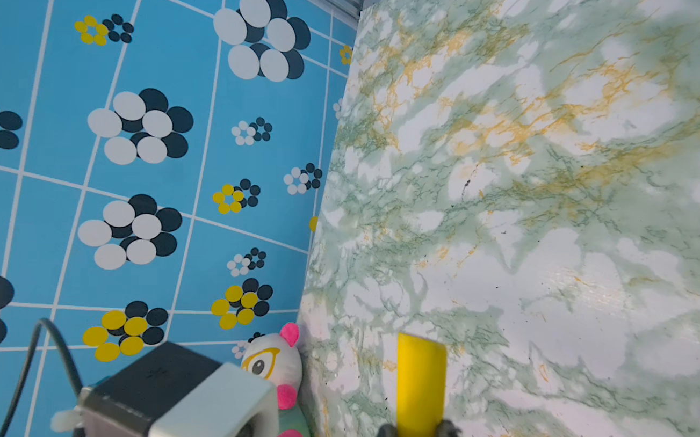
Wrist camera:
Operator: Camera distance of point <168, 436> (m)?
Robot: 0.104 meters.
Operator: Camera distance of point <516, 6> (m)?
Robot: 0.335 meters.
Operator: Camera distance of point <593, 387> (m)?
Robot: 0.217 meters.
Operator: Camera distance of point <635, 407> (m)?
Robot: 0.195 meters.
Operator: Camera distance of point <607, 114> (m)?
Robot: 0.241 meters.
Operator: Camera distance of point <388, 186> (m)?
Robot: 0.465 meters.
